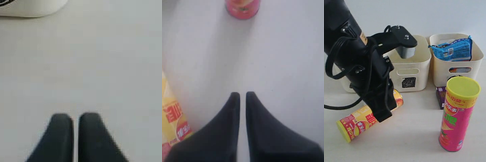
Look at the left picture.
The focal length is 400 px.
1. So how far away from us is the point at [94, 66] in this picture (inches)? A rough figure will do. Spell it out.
Sixteen inches
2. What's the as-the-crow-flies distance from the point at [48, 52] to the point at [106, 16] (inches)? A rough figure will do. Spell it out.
Four inches
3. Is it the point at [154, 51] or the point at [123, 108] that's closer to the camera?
The point at [123, 108]
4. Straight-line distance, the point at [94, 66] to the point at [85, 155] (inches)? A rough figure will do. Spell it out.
Thirteen inches
